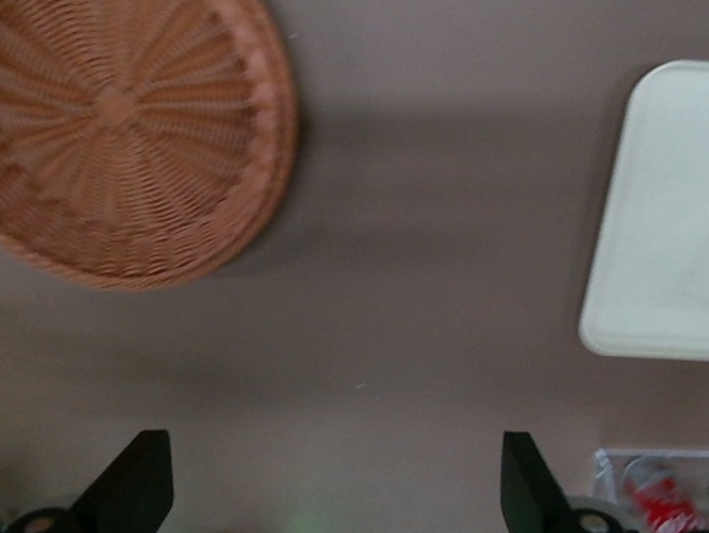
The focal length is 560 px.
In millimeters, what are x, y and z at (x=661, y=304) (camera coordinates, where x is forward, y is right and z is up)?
(506, 286, -36)

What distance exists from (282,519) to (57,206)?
0.420 meters

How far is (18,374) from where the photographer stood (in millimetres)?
597

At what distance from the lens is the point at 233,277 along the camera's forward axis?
1.737ft

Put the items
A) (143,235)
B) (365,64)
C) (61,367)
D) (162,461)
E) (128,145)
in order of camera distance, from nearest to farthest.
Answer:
(162,461) < (365,64) < (128,145) < (143,235) < (61,367)

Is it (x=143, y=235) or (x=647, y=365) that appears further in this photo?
(x=647, y=365)

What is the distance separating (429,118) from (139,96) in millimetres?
232

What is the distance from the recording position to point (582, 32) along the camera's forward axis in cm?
41.8

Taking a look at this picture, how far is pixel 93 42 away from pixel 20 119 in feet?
0.304

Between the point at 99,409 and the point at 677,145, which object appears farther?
the point at 99,409

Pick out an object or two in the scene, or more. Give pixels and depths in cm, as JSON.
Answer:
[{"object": "tray", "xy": [683, 225], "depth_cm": 47.3}]

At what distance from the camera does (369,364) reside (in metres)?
0.560

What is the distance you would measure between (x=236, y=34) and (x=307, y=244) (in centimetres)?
18.3

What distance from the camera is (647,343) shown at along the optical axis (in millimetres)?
524

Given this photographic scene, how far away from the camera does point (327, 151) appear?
1.546 ft

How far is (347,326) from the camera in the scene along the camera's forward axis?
0.543m

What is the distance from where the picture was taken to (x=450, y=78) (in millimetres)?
439

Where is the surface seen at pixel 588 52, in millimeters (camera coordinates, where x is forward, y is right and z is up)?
(423, 181, 166)
